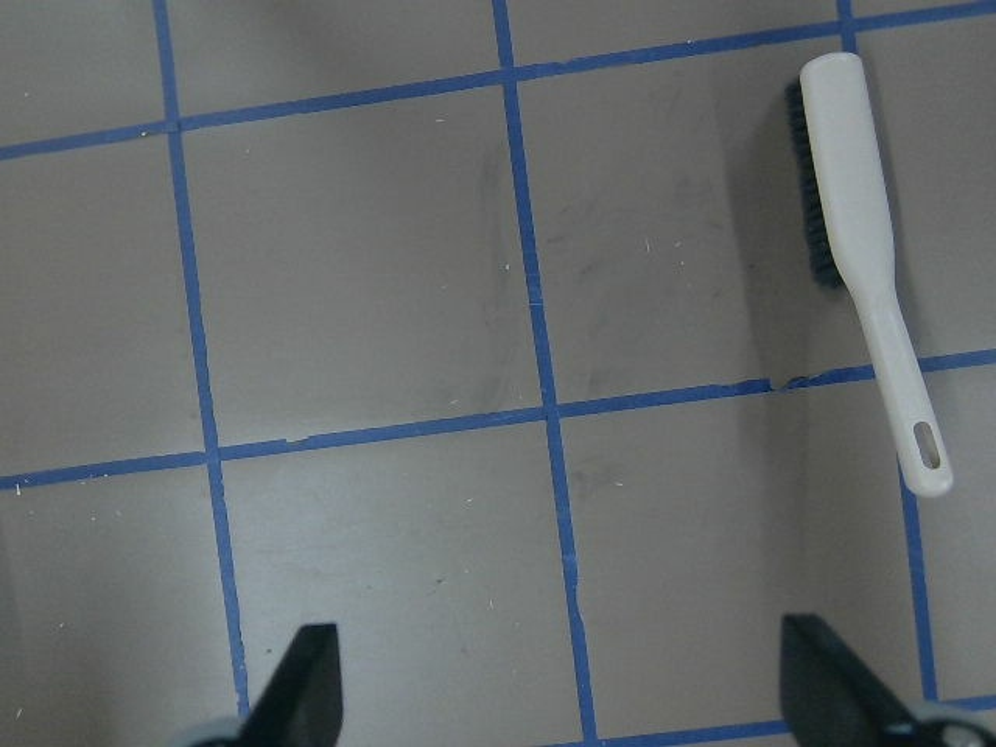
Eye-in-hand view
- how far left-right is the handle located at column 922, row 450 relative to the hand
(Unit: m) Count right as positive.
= +0.230
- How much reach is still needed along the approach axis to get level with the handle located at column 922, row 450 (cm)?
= 26.0
